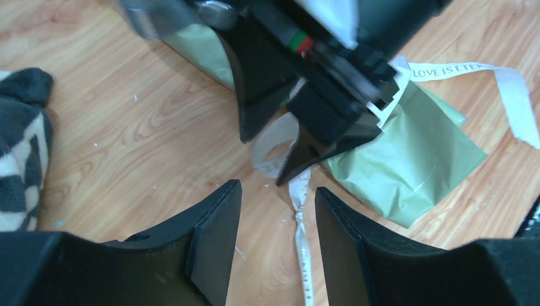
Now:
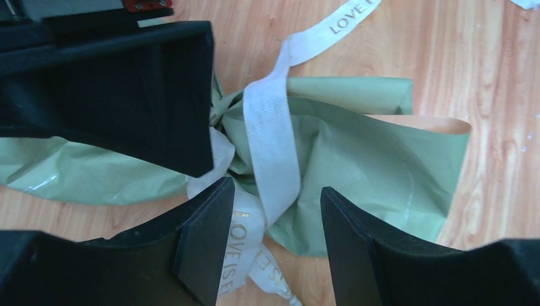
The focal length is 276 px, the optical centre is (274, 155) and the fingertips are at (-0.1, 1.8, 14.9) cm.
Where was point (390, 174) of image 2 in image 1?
[421, 163]
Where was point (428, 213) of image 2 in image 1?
[427, 198]
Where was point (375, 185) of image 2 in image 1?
[406, 165]
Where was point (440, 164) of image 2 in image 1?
[461, 166]
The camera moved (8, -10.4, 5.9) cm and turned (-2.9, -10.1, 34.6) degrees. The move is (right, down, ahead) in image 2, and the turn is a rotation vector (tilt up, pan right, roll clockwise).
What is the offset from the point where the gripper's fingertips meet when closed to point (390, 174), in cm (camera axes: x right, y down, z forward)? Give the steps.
Same point in image 1: (421, 163)
Lens distortion: small
Corrected for the turn = (421, 163) rotated by (2.9, 10.1, -34.6) degrees = (460, 39)
Parallax in y = 39 − 174 = -135 px
Pixels from centre = 39 − 155 = -116 px
Depth = (focal length × move down − pixels from centre × move ahead) / parallax = (276 × (-10.4) − (-116) × 5.9) / (-135) = (-2870.4 − (-684.4)) / (-135) = -2186 / (-135) = 16.2 cm
Right of the camera = (x − centre x) × depth / focal length = (390 − 274) × 16.2 / 276 = 6.8 cm
Down from the camera = (y − centre y) × depth / focal length = (174 − 155) × 16.2 / 276 = 1.1 cm
From the fingertips = (right, down, depth) − fingertips = (6.8, 1.1, 16.2) − (-0.1, 1.8, 14.9) = (6.9, -0.7, 1.3) cm
Between the fingers? no
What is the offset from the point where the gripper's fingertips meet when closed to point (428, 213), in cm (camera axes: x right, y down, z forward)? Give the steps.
Same point in image 1: (427, 198)
Lens distortion: small
Corrected for the turn = (427, 198) rotated by (2.9, 10.1, -34.6) degrees = (489, 67)
Parallax in y = 67 − 213 = -146 px
Pixels from centre = 67 − 155 = -88 px
Depth = (focal length × move down − pixels from centre × move ahead) / parallax = (276 × (-10.4) − (-88) × 5.9) / (-146) = (-2870.4 − (-519.2)) / (-146) = -2351.2 / (-146) = 16.1 cm
Right of the camera = (x − centre x) × depth / focal length = (428 − 274) × 16.1 / 276 = 9.0 cm
Down from the camera = (y − centre y) × depth / focal length = (213 − 155) × 16.1 / 276 = 3.4 cm
From the fingertips = (right, down, depth) − fingertips = (9.0, 3.4, 16.1) − (-0.1, 1.8, 14.9) = (9.1, 1.6, 1.2) cm
Between the fingers? no
